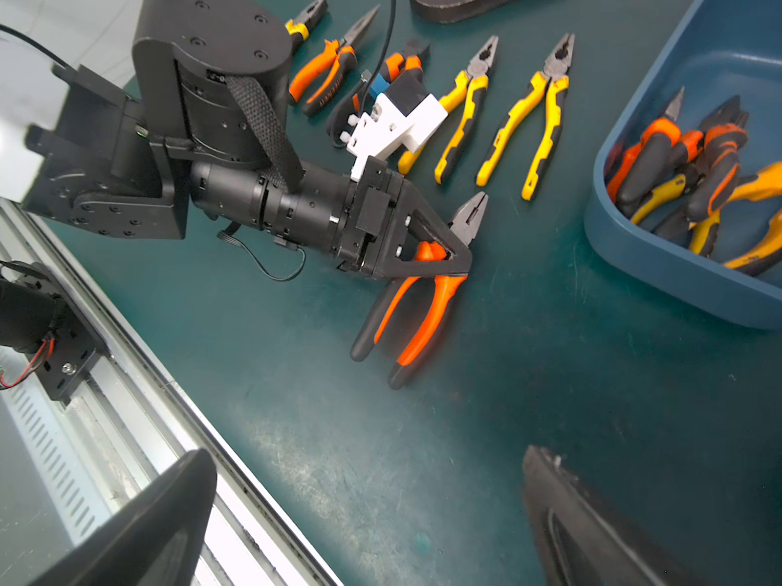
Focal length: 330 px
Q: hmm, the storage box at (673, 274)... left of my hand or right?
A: right
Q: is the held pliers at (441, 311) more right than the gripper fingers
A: yes
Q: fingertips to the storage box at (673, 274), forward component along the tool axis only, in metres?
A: 0.128 metres
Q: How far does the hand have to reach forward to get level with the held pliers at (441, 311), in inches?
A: 6.5 inches
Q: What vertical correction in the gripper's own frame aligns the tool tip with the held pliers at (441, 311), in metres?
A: down 0.045 metres
